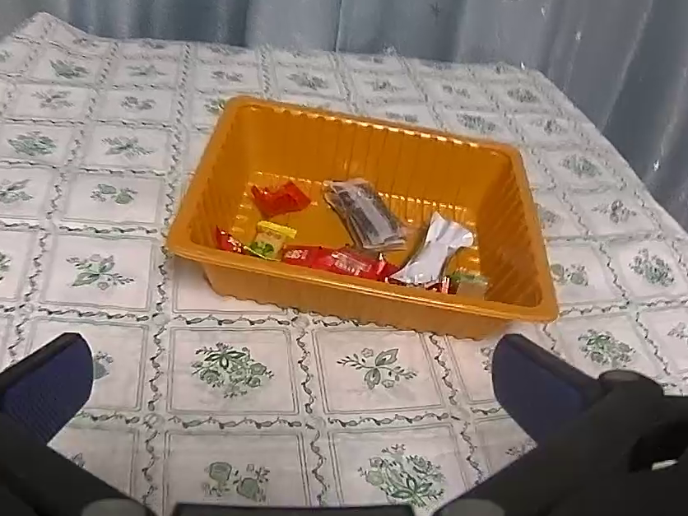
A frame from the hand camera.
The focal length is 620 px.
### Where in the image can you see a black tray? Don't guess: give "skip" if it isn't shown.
skip

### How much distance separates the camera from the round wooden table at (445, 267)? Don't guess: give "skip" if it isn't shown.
skip

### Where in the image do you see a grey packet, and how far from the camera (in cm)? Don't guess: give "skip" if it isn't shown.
(364, 213), 51.4 cm

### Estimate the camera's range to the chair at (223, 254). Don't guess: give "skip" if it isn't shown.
skip

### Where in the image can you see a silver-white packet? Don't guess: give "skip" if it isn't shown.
(438, 250)

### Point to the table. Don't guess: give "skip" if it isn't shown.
(22, 246)

